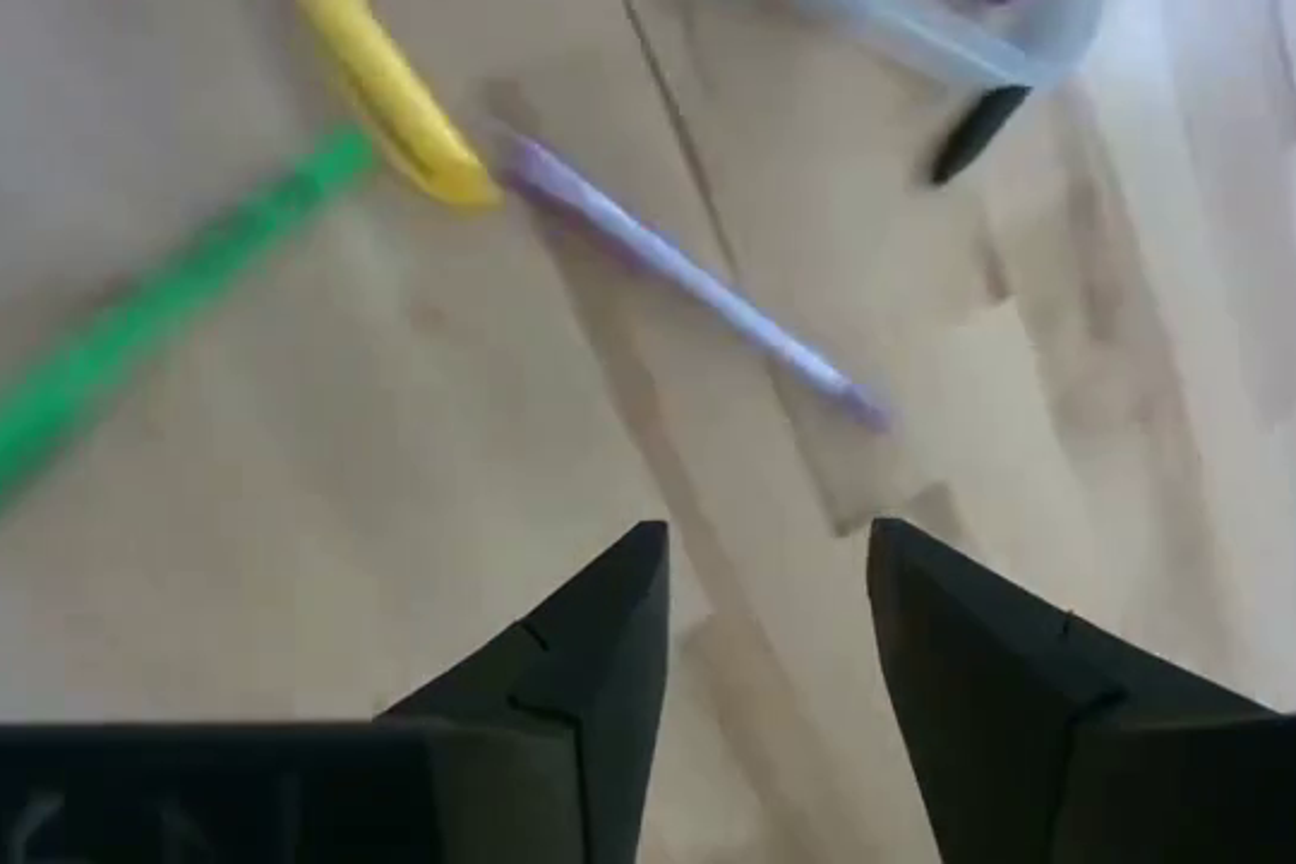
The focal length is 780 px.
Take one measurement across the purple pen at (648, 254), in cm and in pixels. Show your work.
True size: about 13.4 cm
Edges: (511, 151), (881, 429)
Apparent size = sqrt((881 - 511)^2 + (429 - 151)^2) = 463 px
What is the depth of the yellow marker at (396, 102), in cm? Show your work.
True size: about 1.6 cm
Edges: (367, 124), (421, 84)
Apparent size = sqrt((421 - 367)^2 + (124 - 84)^2) = 67 px
Depth = focal length * true size / apparent size = 780 * 1.6 / 67 = 18.6 cm
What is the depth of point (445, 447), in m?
0.201
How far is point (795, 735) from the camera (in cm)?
24.9
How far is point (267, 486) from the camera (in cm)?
18.8
